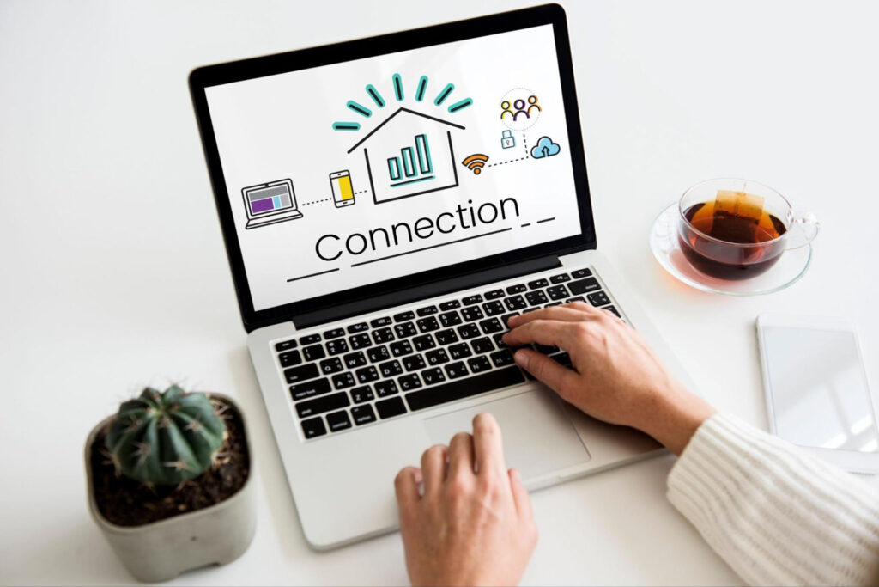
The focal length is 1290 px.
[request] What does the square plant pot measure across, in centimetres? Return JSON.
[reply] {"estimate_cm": 10.3}
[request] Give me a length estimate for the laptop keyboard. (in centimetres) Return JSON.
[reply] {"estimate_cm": 26.8}
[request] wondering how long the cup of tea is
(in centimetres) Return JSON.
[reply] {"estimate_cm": 12.3}
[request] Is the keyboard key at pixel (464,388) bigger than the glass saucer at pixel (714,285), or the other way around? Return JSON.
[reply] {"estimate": "glass saucer"}
